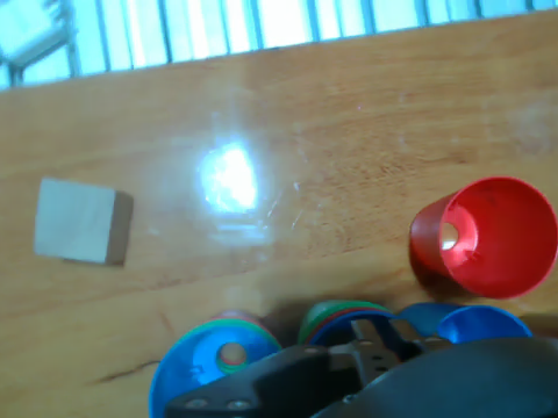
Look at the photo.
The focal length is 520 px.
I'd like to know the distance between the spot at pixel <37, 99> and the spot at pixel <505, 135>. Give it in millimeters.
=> The spot at pixel <37, 99> and the spot at pixel <505, 135> sit about 361 millimeters from each other.
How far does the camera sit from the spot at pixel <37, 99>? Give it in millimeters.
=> The spot at pixel <37, 99> sits 397 millimeters from the camera.
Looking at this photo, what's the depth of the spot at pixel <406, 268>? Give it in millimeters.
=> The spot at pixel <406, 268> sits 408 millimeters from the camera.
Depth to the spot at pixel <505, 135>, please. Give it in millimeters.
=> The spot at pixel <505, 135> has a depth from the camera of 418 millimeters.
